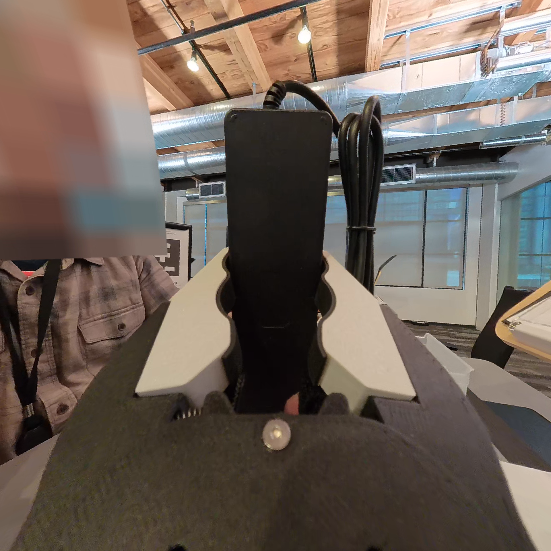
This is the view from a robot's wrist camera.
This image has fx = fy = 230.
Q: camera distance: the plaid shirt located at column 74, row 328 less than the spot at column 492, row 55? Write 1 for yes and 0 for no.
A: 1
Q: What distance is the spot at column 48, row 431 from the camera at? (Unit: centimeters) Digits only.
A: 31.5
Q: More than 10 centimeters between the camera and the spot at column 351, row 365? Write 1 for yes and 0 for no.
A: 0
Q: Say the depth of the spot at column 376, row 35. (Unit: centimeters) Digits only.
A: 212.5
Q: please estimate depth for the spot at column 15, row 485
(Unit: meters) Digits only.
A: 0.242
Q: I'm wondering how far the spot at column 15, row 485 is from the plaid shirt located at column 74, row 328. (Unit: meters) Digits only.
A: 0.193
